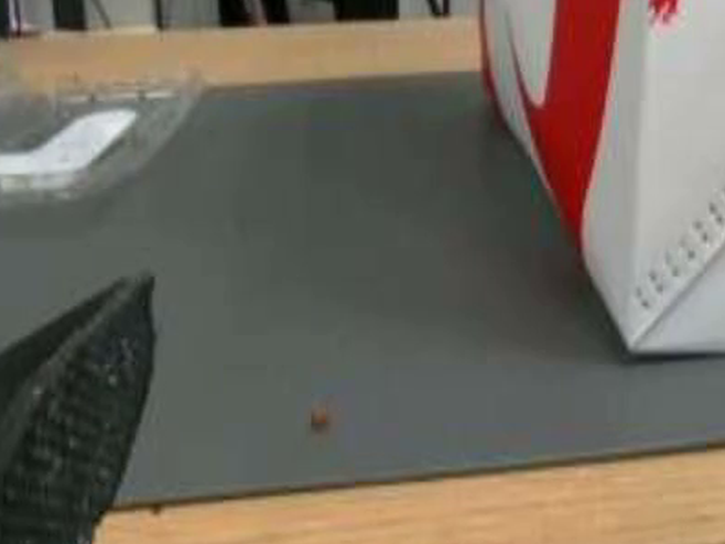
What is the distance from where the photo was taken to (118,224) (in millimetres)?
359

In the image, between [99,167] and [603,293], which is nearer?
[603,293]

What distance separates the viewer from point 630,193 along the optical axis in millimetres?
217

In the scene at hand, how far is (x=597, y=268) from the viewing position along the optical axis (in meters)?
0.24

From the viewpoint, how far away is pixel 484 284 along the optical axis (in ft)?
0.91

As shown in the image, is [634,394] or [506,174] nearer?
[634,394]

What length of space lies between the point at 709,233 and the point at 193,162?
275 millimetres

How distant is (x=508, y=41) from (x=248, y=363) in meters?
0.15

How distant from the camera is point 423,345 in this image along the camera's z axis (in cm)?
24.5

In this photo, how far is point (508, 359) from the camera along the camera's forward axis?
0.761 ft

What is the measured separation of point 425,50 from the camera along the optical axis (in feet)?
2.19

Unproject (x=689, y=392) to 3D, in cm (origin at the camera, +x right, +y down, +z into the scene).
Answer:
(7.9, 2.2, 20.8)

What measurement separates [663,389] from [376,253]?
0.396 feet

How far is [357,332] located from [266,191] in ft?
0.45

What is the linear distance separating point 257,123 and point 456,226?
0.19 m

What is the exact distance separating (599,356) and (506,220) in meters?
0.10

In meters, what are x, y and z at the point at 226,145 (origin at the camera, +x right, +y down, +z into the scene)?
(-0.067, -0.048, 0.454)

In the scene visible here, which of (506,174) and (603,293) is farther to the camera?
(506,174)

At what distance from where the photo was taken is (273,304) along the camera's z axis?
0.910ft

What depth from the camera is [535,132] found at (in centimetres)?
30.7

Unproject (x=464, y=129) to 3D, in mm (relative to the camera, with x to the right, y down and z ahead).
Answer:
(53, -55, 453)
